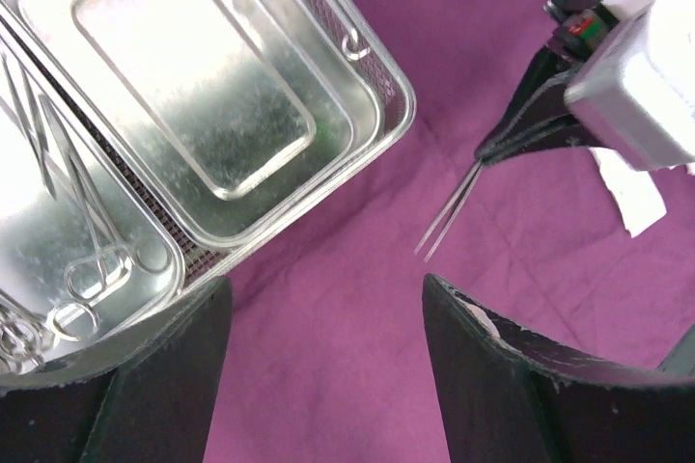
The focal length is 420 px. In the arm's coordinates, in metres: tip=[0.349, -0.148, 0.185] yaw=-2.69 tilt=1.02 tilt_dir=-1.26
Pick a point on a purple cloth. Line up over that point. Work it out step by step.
Purple cloth: pixel (328, 399)
Where the gripper would land: (277, 285)
Offset right in the image ≈ 0.039 m
Offset up in the image ≈ -0.087 m
Image right, in the arm's axes = (cos(yaw), sin(yaw)) = (cos(-2.69), sin(-2.69)) = (-0.900, -0.436)
Image up, in the arm's axes = (-sin(yaw), cos(yaw)) = (0.436, -0.900)
Move = offset right · image right + offset up · image up = 0.039 · (-0.900, -0.436) + (-0.087) · (0.436, -0.900) = (-0.073, 0.061) m
New position = tip + move = (0.349, -0.148) + (-0.073, 0.061) = (0.276, -0.087) m
Length of the move = √((-0.073)² + 0.061²) = 0.095 m
Lined up before moving (within 0.02 m)? 0.095 ≥ 0.02, so no
